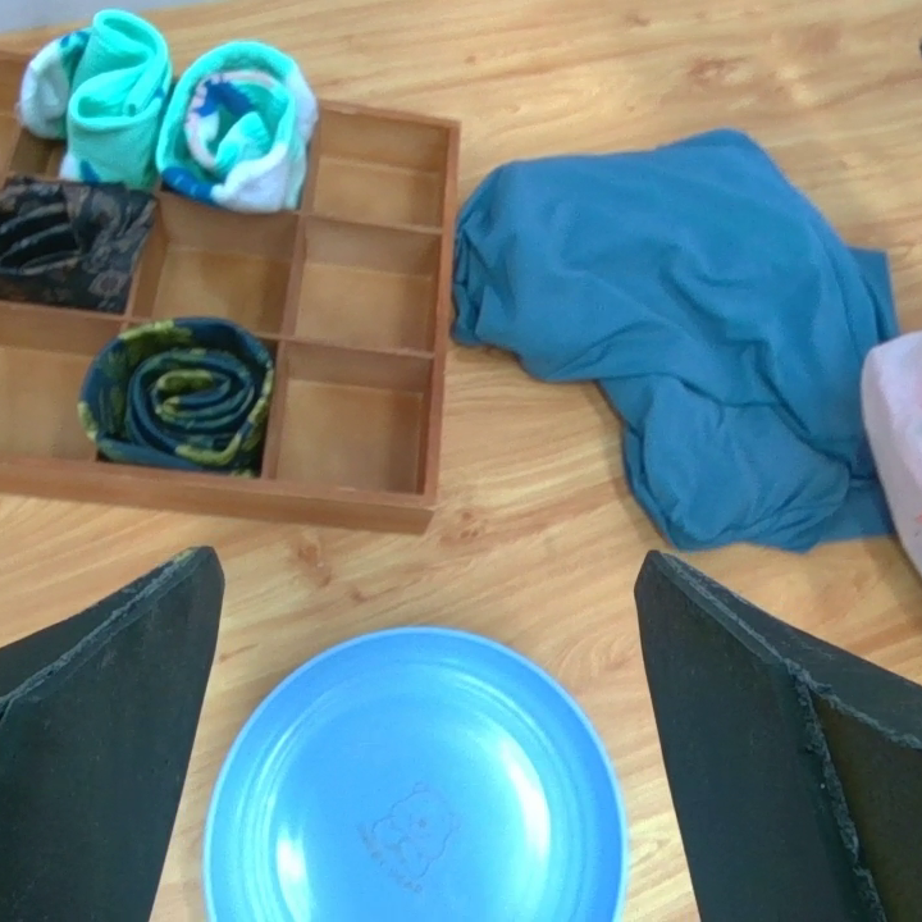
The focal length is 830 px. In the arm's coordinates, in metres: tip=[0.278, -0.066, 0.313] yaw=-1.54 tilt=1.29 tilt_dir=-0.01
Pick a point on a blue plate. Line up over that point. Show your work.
Blue plate: pixel (418, 792)
Spot straight below the gripper: (359, 741)
Error right in the image ≈ 0.030 m
Error up in the image ≈ -0.023 m
Image right, in the arm's axes = (cos(yaw), sin(yaw)) = (cos(-1.54), sin(-1.54)) = (0.031, -1.000)
Image up, in the arm's axes = (-sin(yaw), cos(yaw)) = (1.000, 0.031)
Move = error right × image right + error up × image up = 0.030 × (0.031, -1.000) + (-0.023) × (1.000, 0.031) = (-0.022, -0.031) m
Target = tip + move = (0.278, -0.066) + (-0.022, -0.031) = (0.256, -0.097) m
Distance to move = √((-0.022)² + (-0.031)²) = 0.038 m
Already lined up (within 0.02 m)? 0.038 ≥ 0.02, so no
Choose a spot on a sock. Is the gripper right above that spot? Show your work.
Sock: pixel (242, 117)
Spot straight below the gripper: (359, 741)
Error right in the image ≈ -0.084 m
Error up in the image ≈ 0.332 m
Image right, in the arm's axes = (cos(yaw), sin(yaw)) = (cos(-1.54), sin(-1.54)) = (0.031, -1.000)
Image up, in the arm's axes = (-sin(yaw), cos(yaw)) = (1.000, 0.031)
Move = error right × image right + error up × image up = -0.084 × (0.031, -1.000) + 0.332 × (1.000, 0.031) = (0.329, 0.094) m
Target = tip + move = (0.278, -0.066) + (0.329, 0.094) = (0.607, 0.028) m
Distance to move = √(0.329² + 0.094²) = 0.342 m
Lined up (within 0.02 m)? 0.342 ≥ 0.02, so no
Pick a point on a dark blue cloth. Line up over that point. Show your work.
Dark blue cloth: pixel (662, 279)
Spot straight below the gripper: (359, 741)
Error right in the image ≈ 0.175 m
Error up in the image ≈ 0.274 m
Image right, in the arm's axes = (cos(yaw), sin(yaw)) = (cos(-1.54), sin(-1.54)) = (0.031, -1.000)
Image up, in the arm's axes = (-sin(yaw), cos(yaw)) = (1.000, 0.031)
Move = error right × image right + error up × image up = 0.175 × (0.031, -1.000) + 0.274 × (1.000, 0.031) = (0.279, -0.167) m
Target = tip + move = (0.278, -0.066) + (0.279, -0.167) = (0.557, -0.233) m
Distance to move = √(0.279² + (-0.167)²) = 0.325 m
Already lined up (within 0.02 m)? 0.325 ≥ 0.02, so no
